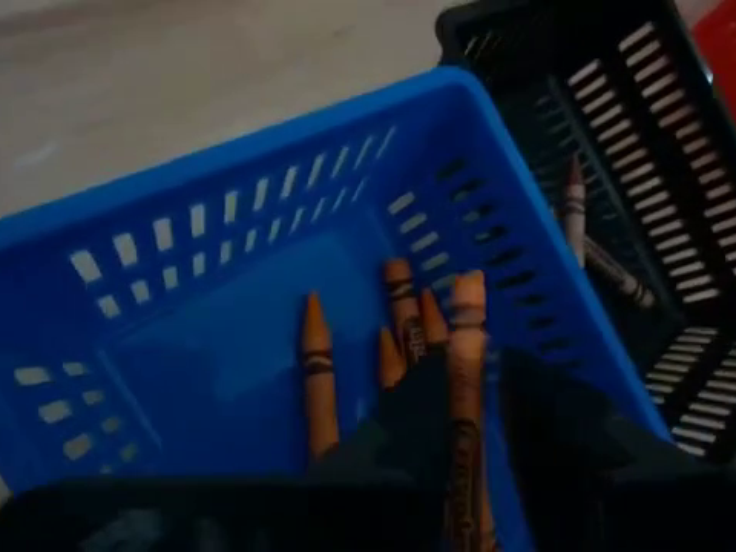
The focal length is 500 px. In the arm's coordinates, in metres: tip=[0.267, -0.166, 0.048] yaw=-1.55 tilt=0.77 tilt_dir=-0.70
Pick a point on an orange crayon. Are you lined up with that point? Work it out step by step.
Orange crayon: pixel (316, 338)
Spot straight below the gripper: (369, 372)
Offset right in the image ≈ -0.019 m
Offset up in the image ≈ 0.009 m
Image right, in the arm's axes = (cos(yaw), sin(yaw)) = (cos(-1.55), sin(-1.55)) = (0.021, -1.000)
Image up, in the arm's axes = (-sin(yaw), cos(yaw)) = (1.000, 0.021)
Move = offset right × image right + offset up × image up = -0.019 × (0.021, -1.000) + 0.009 × (1.000, 0.021) = (0.009, 0.019) m
Goal = tip + move = (0.267, -0.166) + (0.009, 0.019) = (0.276, -0.147) m
Length of the move = √(0.009² + 0.019²) = 0.021 m
Lined up (within 0.02 m)? 0.021 ≥ 0.02, so no
